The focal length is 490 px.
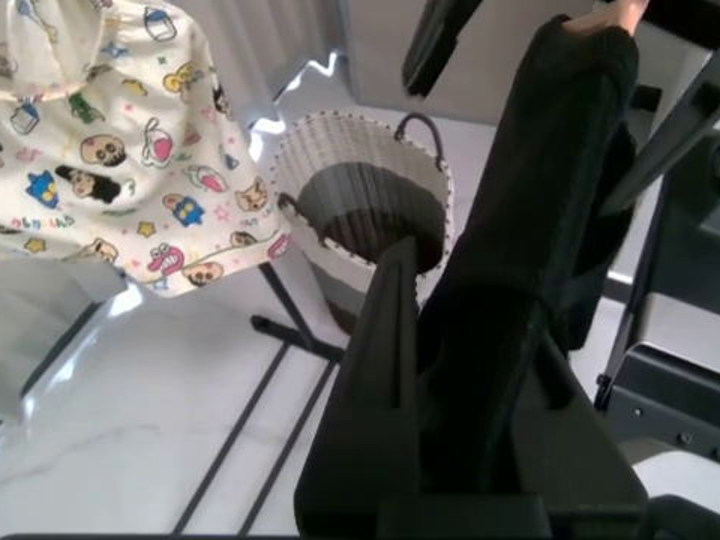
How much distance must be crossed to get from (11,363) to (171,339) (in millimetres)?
399

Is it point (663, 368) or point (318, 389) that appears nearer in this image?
point (663, 368)

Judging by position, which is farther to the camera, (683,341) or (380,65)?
(380,65)

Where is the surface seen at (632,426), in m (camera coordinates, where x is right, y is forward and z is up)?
(0.215, 0.367, -0.124)

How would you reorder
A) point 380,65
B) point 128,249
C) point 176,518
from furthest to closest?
point 380,65, point 176,518, point 128,249

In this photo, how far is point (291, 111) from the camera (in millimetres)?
1893

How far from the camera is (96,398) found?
1343 mm

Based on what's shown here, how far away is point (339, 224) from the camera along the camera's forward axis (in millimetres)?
1361

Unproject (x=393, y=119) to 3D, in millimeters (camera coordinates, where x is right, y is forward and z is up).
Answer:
(127, 1792, 554)

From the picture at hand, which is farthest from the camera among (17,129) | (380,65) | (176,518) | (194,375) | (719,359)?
(380,65)

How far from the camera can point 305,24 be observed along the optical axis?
192.4 cm

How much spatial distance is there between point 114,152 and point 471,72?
51.16 inches

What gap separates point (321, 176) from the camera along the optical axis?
1.261m

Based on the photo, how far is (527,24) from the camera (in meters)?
1.372

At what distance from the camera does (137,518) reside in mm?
1152

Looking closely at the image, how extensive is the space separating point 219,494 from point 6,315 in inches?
28.70

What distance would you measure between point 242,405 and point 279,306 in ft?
0.932

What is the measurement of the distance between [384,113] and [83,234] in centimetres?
135.6

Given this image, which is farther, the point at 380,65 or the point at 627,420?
the point at 380,65

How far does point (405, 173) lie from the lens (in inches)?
44.85

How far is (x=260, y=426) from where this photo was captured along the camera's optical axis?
1220 mm

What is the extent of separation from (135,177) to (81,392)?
101.0 centimetres

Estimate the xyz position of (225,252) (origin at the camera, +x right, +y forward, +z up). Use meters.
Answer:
(-0.195, 0.733, 0.025)
